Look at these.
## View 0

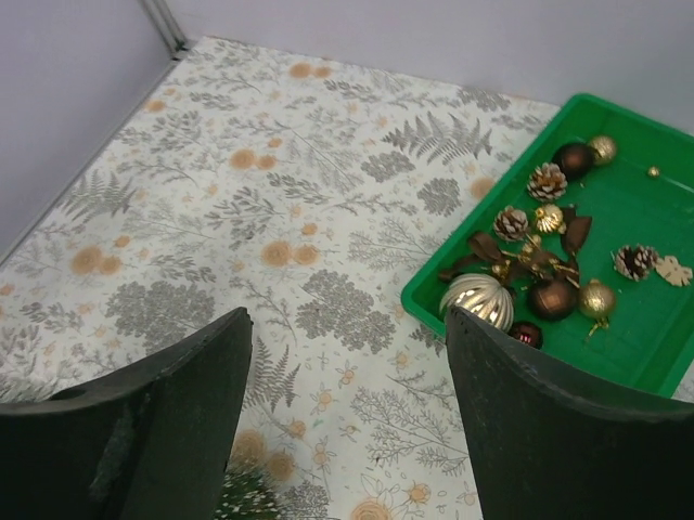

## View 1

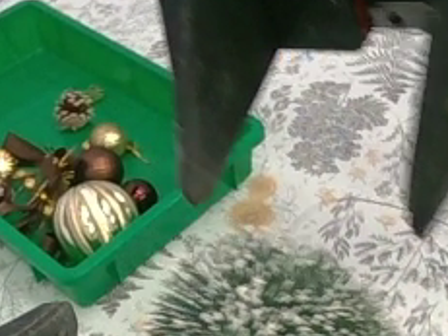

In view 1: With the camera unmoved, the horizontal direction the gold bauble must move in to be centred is right.
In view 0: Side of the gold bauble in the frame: right.
